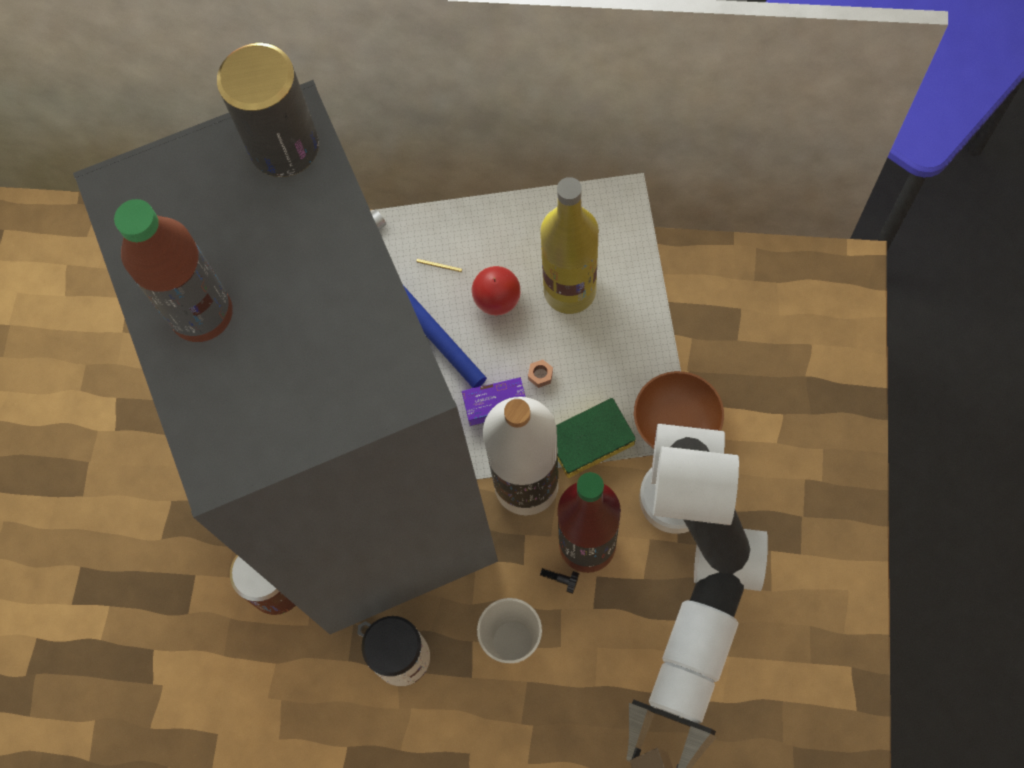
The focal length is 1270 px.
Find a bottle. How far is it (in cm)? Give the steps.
Pixel: (172, 272)
Endpoints: (143, 290), (198, 247)
Apparent size = √((198 - 143)² + (290 - 247)²) = 70 px
True size ≈ 5.6 cm
Distance = focal length × true size / apparent size = 1270 × 5.6 / 70 = 101.6 cm
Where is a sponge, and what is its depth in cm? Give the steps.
Pixel: (592, 437)
Endpoints: (579, 413), (602, 460)
Apparent size = √((602 - 579)² + (460 - 413)²) = 52 px
True size ≈ 7.2 cm
Distance = focal length × true size / apparent size = 1270 × 7.2 / 52 = 175.8 cm
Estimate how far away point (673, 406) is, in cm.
175.2
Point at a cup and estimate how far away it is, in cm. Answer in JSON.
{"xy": [509, 630], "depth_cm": 165.9}
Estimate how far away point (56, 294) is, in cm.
186.0
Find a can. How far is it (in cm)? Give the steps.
Pixel: (268, 109)
Endpoints: (235, 123), (303, 96)
Apparent size = √((303 - 235)² + (123 - 96)²) = 73 px
True size ≈ 6.3 cm
Distance = focal length × true size / apparent size = 1270 × 6.3 / 73 = 109.6 cm
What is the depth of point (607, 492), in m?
1.502
